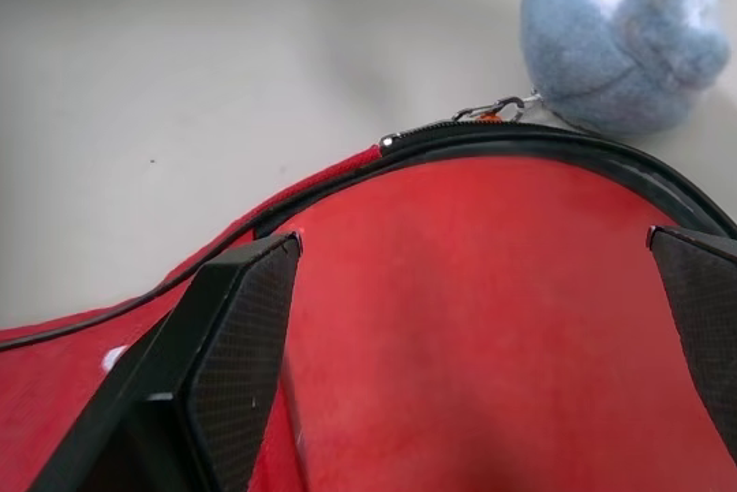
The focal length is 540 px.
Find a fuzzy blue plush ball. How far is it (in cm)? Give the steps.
Pixel: (624, 43)
Endpoints: (524, 55), (716, 13)
Size in the image = √((716 − 524)² + (55 − 13)²) = 197 px
Physical size ≈ 6.7 cm
Distance = focal length × physical size / size in the image = 540 × 6.7 / 197 = 18.4 cm
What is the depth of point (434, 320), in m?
0.168
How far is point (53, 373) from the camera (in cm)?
15.9
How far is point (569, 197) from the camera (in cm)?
19.6
